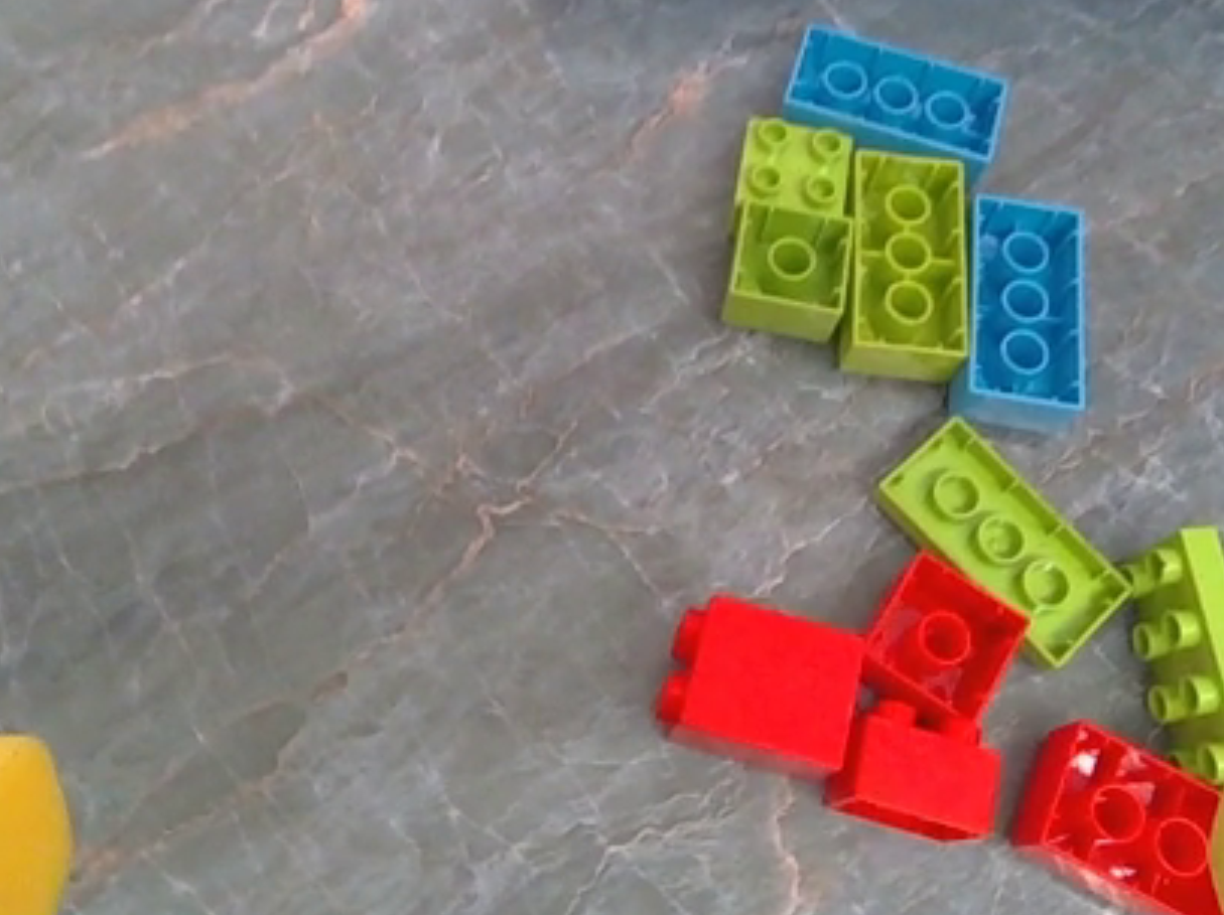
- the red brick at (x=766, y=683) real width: 4 centimeters
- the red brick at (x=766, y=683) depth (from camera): 27 centimeters
